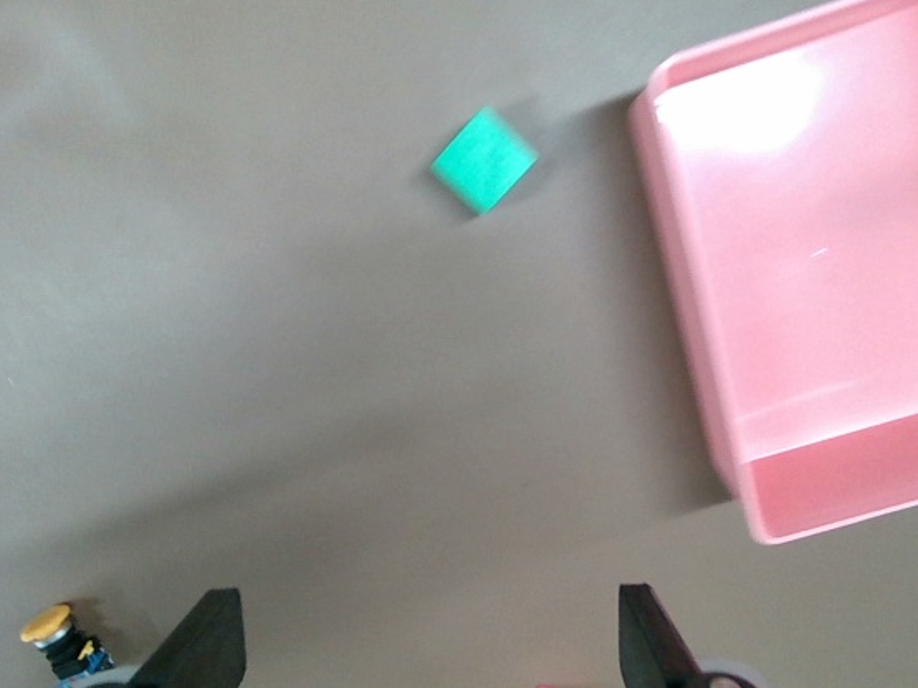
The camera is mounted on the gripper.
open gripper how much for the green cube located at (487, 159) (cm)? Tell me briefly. The real-world width of the green cube located at (487, 159) is close to 5.4 cm.
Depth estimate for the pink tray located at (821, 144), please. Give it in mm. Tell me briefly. In this image, the depth of the pink tray located at (821, 144) is roughly 457 mm.
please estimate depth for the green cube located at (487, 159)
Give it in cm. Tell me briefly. The green cube located at (487, 159) sits 41.6 cm from the camera.
